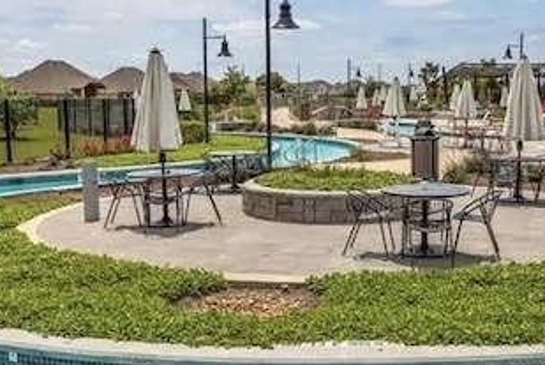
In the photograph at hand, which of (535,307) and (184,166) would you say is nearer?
(535,307)

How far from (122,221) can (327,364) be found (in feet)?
20.4

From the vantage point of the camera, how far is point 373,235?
9.78m

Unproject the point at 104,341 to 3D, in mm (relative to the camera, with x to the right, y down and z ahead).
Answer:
(-1267, 1207, 6029)

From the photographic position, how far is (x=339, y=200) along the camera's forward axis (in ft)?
33.9

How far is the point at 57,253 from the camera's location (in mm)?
8756

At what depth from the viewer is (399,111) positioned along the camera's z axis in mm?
23179

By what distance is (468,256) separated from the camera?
8.46m

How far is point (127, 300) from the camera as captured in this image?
6817mm

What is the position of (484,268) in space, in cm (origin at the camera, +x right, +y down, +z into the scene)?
(208, 85, 755)

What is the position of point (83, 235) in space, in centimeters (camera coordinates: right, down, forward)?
(-240, 68, 1019)

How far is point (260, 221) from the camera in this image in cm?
1082

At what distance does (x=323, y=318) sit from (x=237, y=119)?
35199mm

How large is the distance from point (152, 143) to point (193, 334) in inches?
193

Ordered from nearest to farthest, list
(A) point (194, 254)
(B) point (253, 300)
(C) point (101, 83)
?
(B) point (253, 300) → (A) point (194, 254) → (C) point (101, 83)

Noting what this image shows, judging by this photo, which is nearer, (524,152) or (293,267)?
(293,267)

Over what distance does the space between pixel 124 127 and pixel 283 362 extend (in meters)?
24.5

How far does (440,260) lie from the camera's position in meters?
8.35

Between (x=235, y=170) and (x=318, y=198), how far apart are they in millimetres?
3900

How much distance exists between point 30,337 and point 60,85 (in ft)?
186

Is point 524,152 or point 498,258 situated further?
point 524,152

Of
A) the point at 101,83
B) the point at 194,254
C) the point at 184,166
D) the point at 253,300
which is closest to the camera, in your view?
the point at 253,300

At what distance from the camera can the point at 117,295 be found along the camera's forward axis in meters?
7.00
